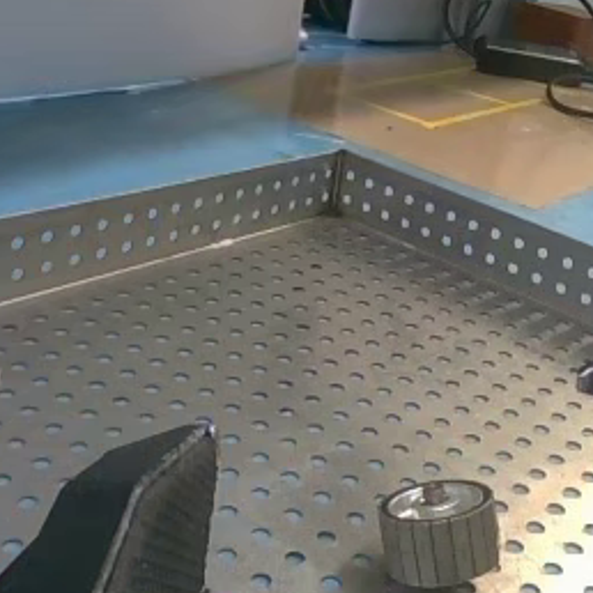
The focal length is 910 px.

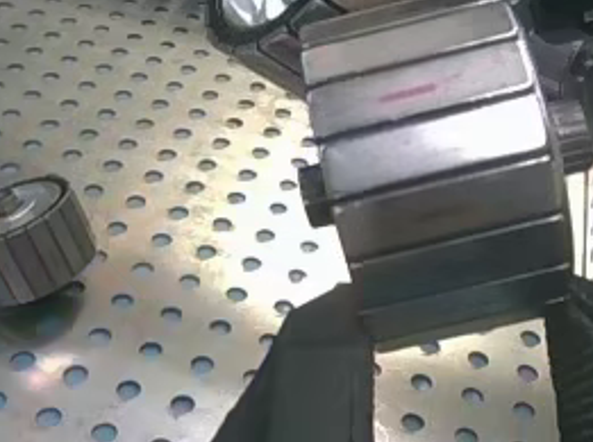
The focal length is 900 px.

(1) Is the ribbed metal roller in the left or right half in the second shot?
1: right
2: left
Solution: 1
